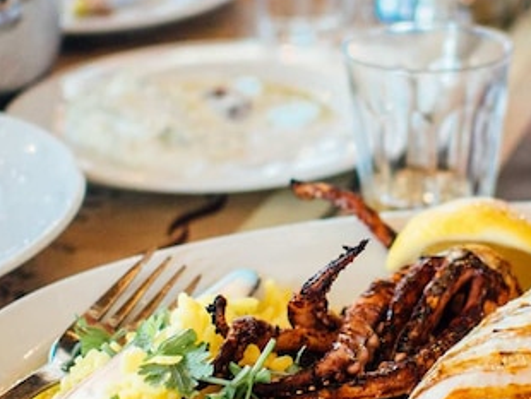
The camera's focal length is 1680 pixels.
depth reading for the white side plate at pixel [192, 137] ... 796 millimetres.
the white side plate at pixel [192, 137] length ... 167 millimetres.
